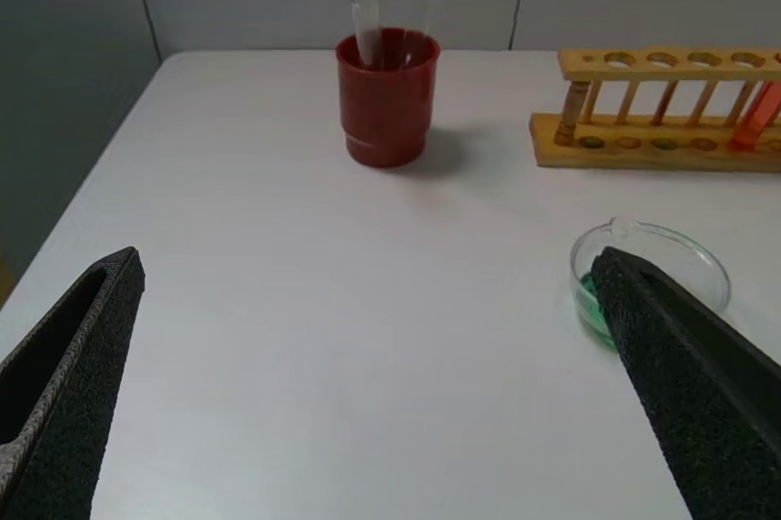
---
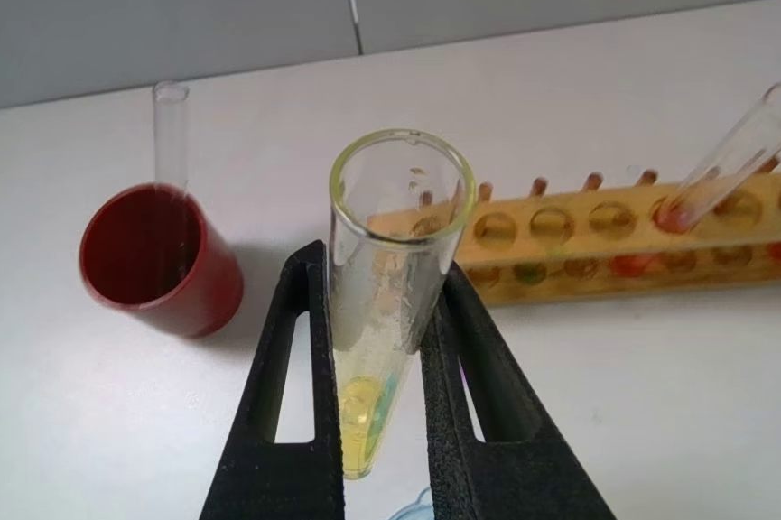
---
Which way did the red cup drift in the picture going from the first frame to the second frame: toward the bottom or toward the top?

Toward the bottom

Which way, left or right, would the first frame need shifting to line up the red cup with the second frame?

Left

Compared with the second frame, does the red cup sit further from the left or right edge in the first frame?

Left

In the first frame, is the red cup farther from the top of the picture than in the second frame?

No

